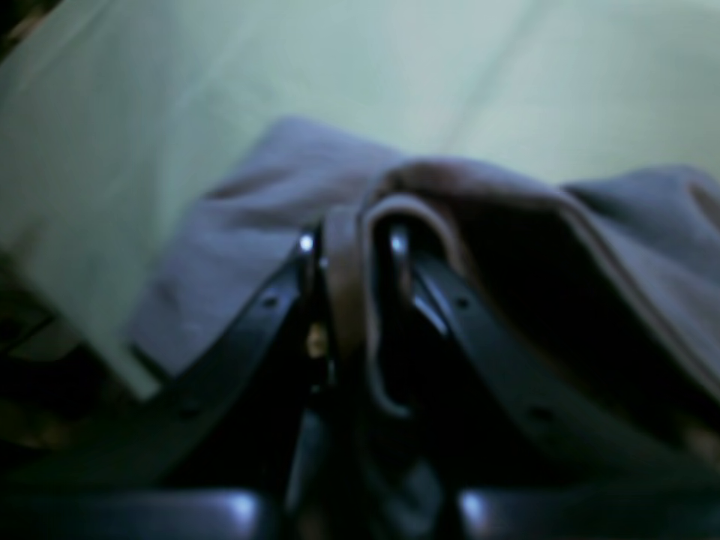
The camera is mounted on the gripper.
1. How far off is point x=429, y=137 from whoever took this picture? Tell me briefly.
Approximately 27.2 cm.
2. Between point x=437, y=127 and point x=205, y=380, which is at greater depth? Tell me briefly.
Point x=437, y=127 is more distant.
3. Tell me the distance from the camera to point x=85, y=40. Tell me briefly.
Roughly 43.8 cm.
